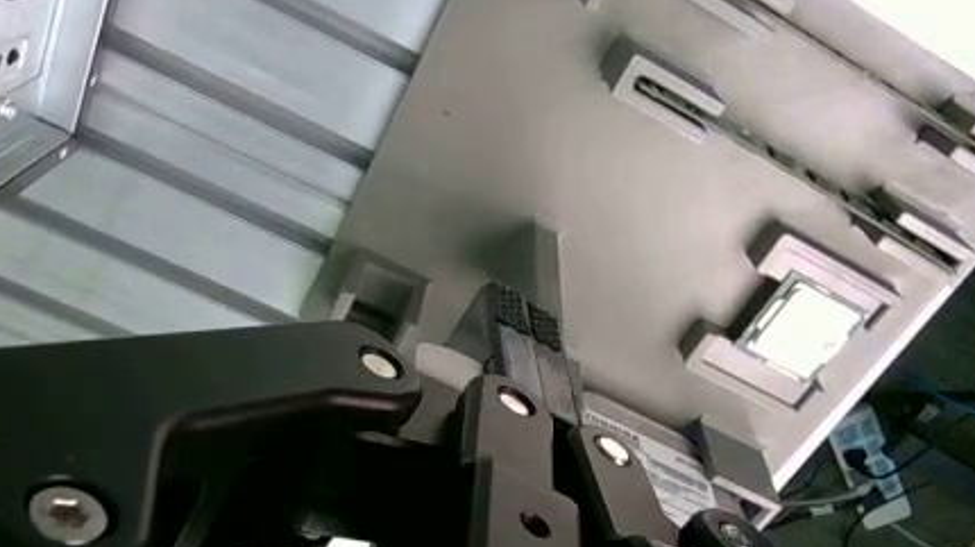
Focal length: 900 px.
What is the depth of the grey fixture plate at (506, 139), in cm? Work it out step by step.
Physical size ≈ 21.9 cm
Opposite edges: (431, 38), (903, 340)
Apparent size = sqrt((903 - 431)^2 + (340 - 38)^2) = 560 px
Depth = focal length * physical size / apparent size = 900 * 21.9 / 560 = 35.2 cm
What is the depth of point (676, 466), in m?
0.356
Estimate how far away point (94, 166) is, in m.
0.344
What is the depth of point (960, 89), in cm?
30.6
